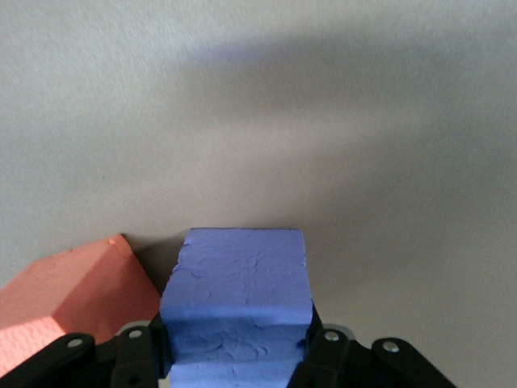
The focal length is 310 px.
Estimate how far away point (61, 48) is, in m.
0.13
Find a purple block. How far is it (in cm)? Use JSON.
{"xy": [236, 310], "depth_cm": 11.8}
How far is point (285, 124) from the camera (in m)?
0.14
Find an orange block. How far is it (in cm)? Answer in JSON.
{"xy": [92, 288], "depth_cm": 13.4}
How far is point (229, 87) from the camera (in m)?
0.14
